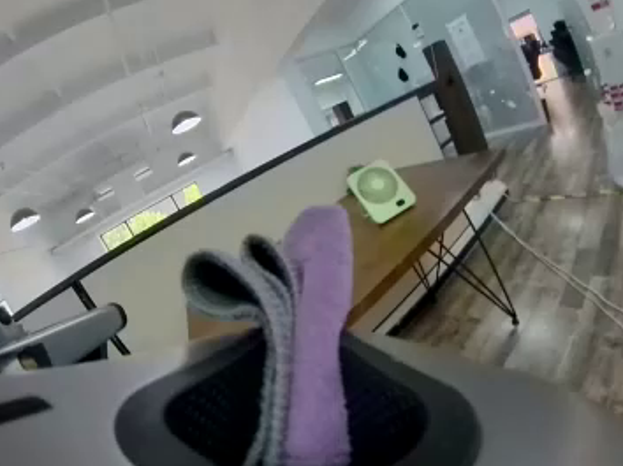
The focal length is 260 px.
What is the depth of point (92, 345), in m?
0.140
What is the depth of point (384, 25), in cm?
373.1
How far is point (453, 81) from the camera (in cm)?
173.7
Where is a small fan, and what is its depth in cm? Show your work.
Location: (379, 190)
Edge pixels: (361, 203), (400, 178)
Size in pixels = √((400 - 361)² + (203 - 178)²) = 46 px
Actual size ≈ 12.7 cm
Depth = focal length · actual size / size in pixels = 260 · 12.7 / 46 = 71.8 cm
